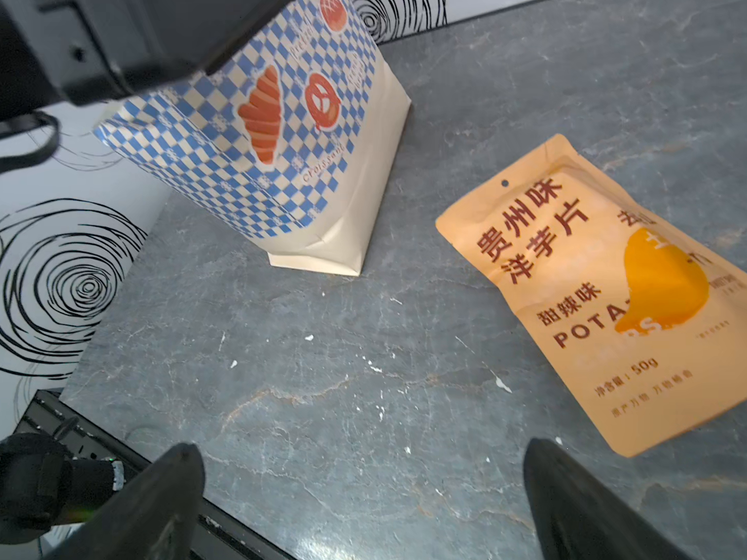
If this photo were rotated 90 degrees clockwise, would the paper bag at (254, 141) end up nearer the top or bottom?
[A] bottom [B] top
B
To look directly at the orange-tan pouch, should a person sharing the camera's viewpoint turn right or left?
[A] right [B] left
A
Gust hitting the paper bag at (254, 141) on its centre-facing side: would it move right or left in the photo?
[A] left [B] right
A
